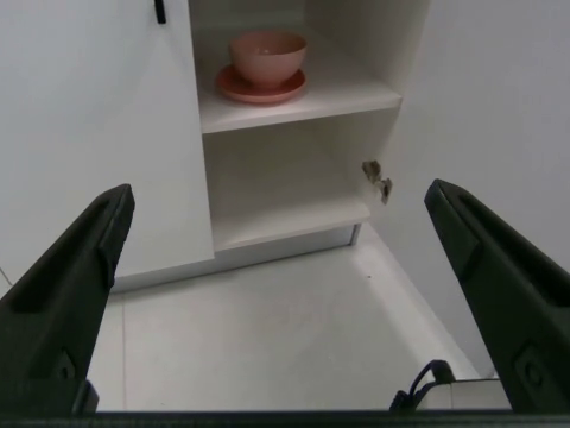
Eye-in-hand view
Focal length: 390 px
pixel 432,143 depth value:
0.674 m.
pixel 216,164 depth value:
0.968 m.
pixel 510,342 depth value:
0.091 m.
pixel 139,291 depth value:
0.831 m.
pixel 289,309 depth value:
0.826 m.
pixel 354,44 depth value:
0.824 m.
